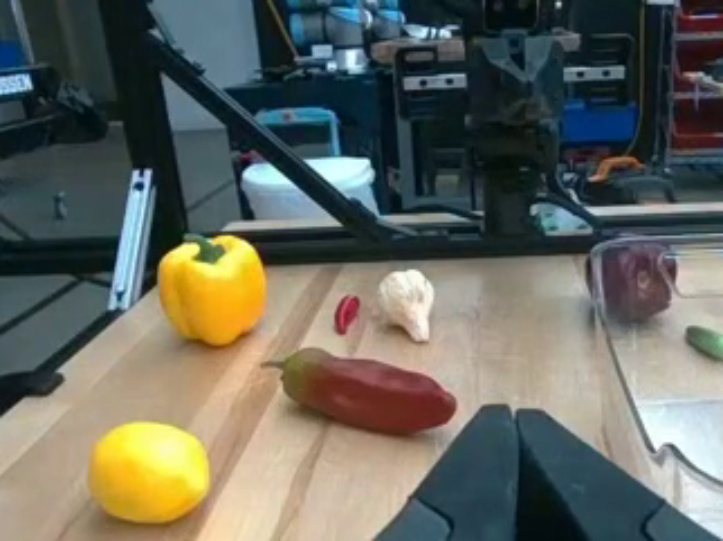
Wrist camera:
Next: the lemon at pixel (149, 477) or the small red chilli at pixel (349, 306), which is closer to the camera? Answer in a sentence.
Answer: From the camera's viewpoint, the closer of the lemon at pixel (149, 477) and the small red chilli at pixel (349, 306) is the lemon.
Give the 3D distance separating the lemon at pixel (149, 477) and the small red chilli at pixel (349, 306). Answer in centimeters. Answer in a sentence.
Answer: Measured in 3D, the distance from the lemon at pixel (149, 477) to the small red chilli at pixel (349, 306) is 28.8 cm.
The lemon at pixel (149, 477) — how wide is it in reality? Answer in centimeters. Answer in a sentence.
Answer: The true width of the lemon at pixel (149, 477) is 5.6 cm.
